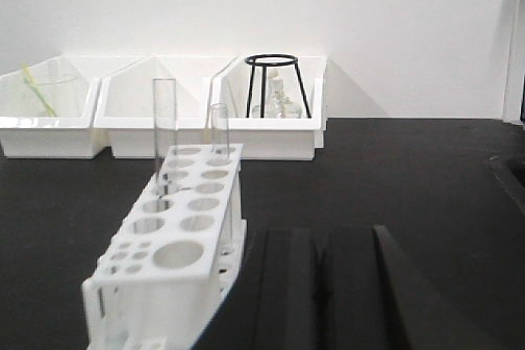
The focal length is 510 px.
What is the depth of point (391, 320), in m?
0.08
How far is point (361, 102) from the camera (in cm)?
93.3
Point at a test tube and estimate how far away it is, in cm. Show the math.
Location: (219, 156)
Opposite edges: (218, 103), (218, 165)
Span in the image = 165 - 103 = 62 px
True span ≈ 5.6 cm
Distance = focal length * true span / span in the image = 510 * 5.6 / 62 = 46.1 cm
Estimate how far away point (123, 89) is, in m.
0.78
